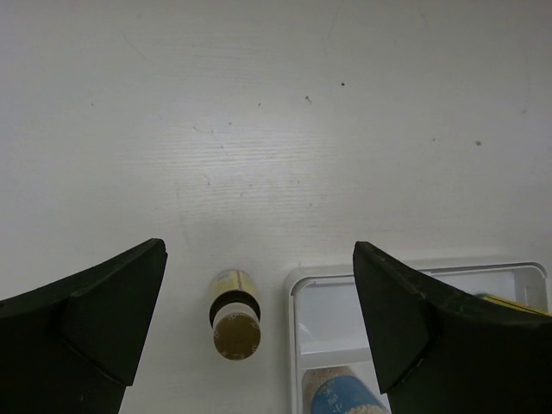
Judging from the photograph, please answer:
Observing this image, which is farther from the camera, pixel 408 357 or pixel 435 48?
pixel 435 48

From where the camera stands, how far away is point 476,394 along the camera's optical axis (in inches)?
2.49

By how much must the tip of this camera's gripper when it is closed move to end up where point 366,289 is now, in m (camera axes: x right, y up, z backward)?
(0.043, -0.013, 0.020)

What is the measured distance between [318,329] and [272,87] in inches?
10.16

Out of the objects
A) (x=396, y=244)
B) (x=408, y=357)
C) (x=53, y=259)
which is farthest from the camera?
(x=396, y=244)

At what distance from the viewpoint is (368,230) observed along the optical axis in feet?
1.205

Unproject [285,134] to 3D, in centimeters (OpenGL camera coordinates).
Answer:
(1.7, 8.1, -36.2)

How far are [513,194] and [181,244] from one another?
1.250ft

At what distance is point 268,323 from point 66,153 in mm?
266

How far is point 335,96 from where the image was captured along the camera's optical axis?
0.372m

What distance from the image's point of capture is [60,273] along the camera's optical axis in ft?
1.070

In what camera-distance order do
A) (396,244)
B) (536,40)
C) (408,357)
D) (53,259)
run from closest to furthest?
(408,357)
(53,259)
(396,244)
(536,40)

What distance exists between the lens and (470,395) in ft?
0.213

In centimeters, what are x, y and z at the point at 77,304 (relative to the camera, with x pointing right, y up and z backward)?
(-4.8, -2.4, -8.4)

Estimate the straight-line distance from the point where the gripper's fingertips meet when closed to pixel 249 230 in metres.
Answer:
0.203

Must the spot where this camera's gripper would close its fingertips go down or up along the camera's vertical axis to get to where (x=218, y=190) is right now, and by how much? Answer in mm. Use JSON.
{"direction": "up", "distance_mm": 37}

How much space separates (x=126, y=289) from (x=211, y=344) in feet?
0.830

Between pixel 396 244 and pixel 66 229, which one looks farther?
pixel 396 244

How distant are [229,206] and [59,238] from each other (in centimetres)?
16.8

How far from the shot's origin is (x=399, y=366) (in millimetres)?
96

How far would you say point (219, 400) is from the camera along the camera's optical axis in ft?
1.108

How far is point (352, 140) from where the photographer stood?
0.371 m

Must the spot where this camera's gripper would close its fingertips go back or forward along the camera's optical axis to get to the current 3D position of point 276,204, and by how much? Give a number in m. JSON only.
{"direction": "forward", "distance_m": 0.207}

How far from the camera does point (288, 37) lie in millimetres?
368

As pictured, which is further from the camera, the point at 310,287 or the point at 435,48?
the point at 435,48

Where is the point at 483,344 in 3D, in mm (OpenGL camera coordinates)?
(36, -23, -57)

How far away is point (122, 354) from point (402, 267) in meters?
0.095
